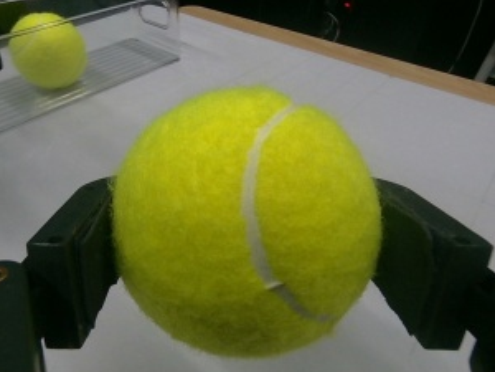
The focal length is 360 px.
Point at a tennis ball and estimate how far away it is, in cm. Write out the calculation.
Location: (47, 48)
Endpoints: (10, 51), (84, 51)
Apparent size = 84 - 10 = 74 px
Real size ≈ 6.0 cm
Distance from the camera = focal length × real size / apparent size = 360 × 6.0 / 74 = 29.2 cm
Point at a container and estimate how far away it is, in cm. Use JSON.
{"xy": [129, 30], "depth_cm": 33.8}
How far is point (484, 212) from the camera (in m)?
0.232
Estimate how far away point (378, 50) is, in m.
1.630
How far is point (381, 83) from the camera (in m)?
0.365
